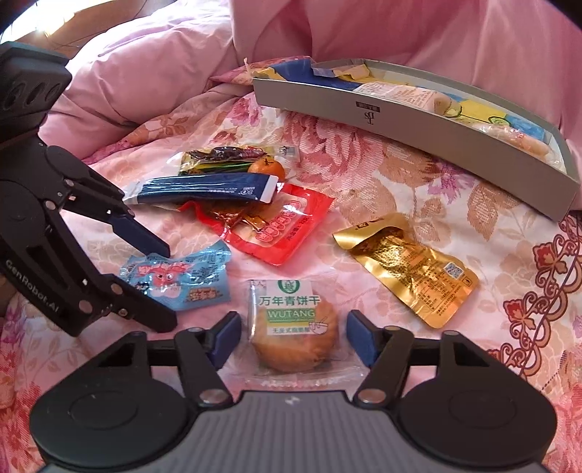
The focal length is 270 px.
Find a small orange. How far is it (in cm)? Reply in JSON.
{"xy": [265, 165], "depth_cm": 25.2}
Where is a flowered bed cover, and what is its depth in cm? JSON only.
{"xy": [518, 261], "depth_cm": 14.9}
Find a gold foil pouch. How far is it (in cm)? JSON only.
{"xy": [431, 281], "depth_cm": 16.4}
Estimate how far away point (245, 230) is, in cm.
21.7
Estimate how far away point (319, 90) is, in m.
0.221
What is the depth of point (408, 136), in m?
0.189
